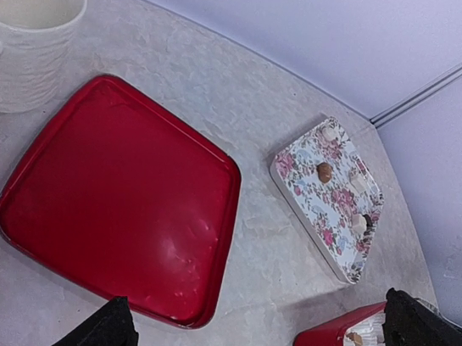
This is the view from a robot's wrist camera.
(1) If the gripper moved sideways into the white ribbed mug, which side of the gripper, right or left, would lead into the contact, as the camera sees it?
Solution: left
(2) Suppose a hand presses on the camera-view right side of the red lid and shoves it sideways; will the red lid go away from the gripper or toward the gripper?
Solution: away from the gripper
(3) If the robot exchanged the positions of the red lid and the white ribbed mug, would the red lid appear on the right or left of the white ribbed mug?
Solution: left
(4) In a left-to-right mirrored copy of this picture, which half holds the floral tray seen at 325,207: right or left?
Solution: left
